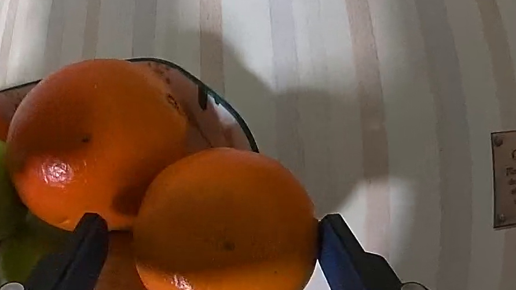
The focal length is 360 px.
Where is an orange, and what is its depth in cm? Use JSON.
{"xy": [224, 230], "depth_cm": 9.7}
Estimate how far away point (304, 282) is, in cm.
10.3
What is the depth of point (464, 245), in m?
0.14
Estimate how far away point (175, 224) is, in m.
0.10
